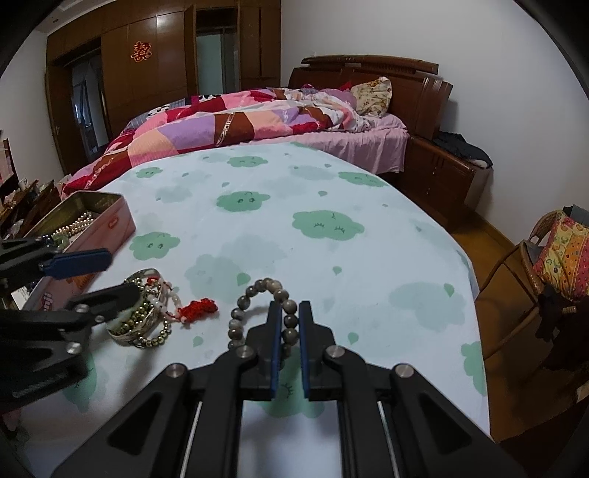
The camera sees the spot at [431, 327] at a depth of 129mm.
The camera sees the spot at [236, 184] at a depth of 295mm.
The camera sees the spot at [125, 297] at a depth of 113mm.
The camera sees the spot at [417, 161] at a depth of 1222mm.
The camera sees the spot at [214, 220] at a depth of 238mm.
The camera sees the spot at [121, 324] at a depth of 129mm.
